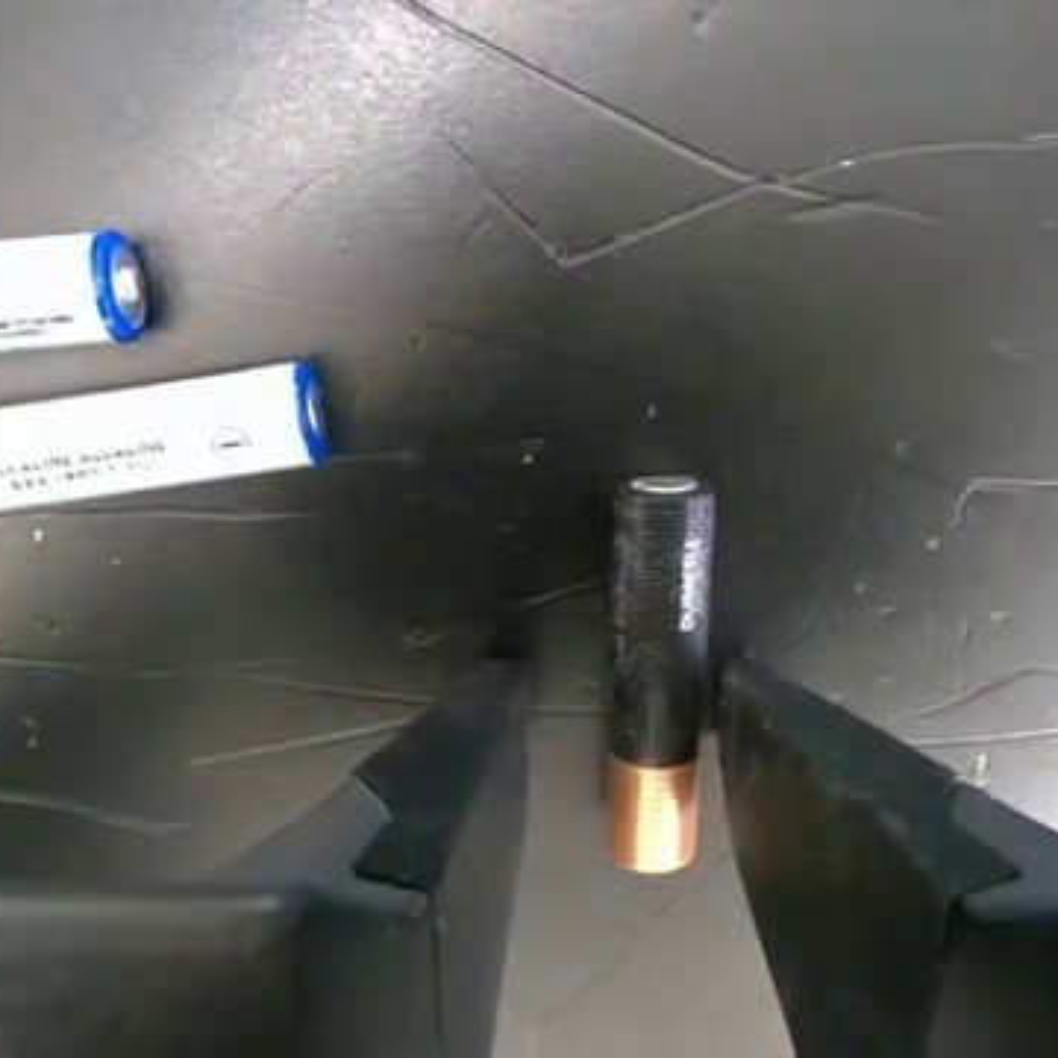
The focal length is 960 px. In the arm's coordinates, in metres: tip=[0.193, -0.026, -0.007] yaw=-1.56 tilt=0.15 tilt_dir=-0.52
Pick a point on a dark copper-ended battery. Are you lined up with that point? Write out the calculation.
Dark copper-ended battery: at (659, 512)
Spot straight below the gripper: (616, 704)
Offset right in the image ≈ 0.003 m
Offset up in the image ≈ 0.023 m
Image right, in the arm's axes = (cos(yaw), sin(yaw)) = (cos(-1.56), sin(-1.56)) = (0.011, -1.000)
Image up, in the arm's axes = (-sin(yaw), cos(yaw)) = (1.000, 0.011)
Move = offset right * image right + offset up * image up = 0.003 * (0.011, -1.000) + 0.023 * (1.000, 0.011) = (0.023, -0.003) m
Target = tip + move = (0.193, -0.026) + (0.023, -0.003) = (0.216, -0.029) m
Length of the move = sqrt(0.023^2 + (-0.003)^2) = 0.023 m
Lined up (within 0.02 m)? 0.023 >= 0.02, so no
